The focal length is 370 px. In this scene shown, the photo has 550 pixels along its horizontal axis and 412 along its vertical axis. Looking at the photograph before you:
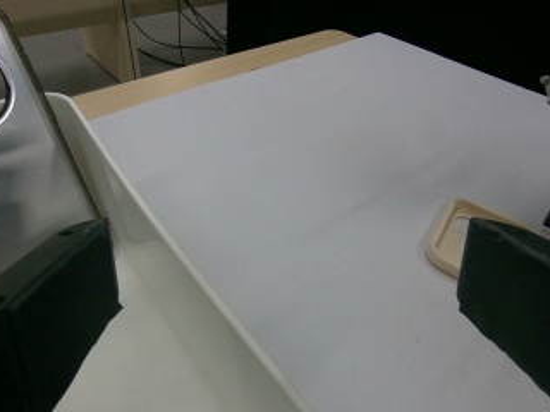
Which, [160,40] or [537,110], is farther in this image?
[160,40]

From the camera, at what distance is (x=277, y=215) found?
1.002ft

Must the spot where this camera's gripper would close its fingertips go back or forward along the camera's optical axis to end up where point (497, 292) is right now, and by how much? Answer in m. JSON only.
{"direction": "back", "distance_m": 0.029}

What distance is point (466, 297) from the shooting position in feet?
0.309

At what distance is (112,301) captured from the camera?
0.291 feet

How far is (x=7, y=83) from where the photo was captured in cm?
21.3

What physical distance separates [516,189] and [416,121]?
0.131m

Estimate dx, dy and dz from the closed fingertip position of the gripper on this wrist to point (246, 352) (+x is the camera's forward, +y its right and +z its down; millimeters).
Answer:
(17, -14, 44)

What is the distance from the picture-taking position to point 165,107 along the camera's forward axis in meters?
0.411

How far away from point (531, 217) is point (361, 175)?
0.149 meters

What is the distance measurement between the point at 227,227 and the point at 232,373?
0.477 feet

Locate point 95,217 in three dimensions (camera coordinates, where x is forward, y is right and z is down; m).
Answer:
(0.248, -0.123, 0.008)

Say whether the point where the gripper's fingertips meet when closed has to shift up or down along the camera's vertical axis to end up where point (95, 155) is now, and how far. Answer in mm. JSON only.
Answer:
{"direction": "up", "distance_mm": 38}

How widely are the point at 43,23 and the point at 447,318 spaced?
5.495 feet

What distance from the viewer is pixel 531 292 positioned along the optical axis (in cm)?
7.6

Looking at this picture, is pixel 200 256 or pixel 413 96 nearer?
pixel 200 256

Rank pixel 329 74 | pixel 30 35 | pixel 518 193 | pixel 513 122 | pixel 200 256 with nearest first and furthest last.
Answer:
pixel 200 256 → pixel 518 193 → pixel 513 122 → pixel 329 74 → pixel 30 35

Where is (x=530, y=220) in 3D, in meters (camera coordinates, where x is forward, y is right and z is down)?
(0.330, 0.220, 0.013)

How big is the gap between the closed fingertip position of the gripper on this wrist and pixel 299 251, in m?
0.169

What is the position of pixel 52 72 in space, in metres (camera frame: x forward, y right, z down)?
(1.824, -1.127, -0.675)

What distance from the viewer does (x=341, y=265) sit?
274mm

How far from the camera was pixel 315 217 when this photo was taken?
30.8cm

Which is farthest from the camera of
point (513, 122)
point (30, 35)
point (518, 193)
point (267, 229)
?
point (30, 35)

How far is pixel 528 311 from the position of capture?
7.7cm

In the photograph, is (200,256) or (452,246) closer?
(200,256)

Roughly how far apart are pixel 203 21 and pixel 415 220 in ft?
5.812

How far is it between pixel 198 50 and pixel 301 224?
6.634 feet
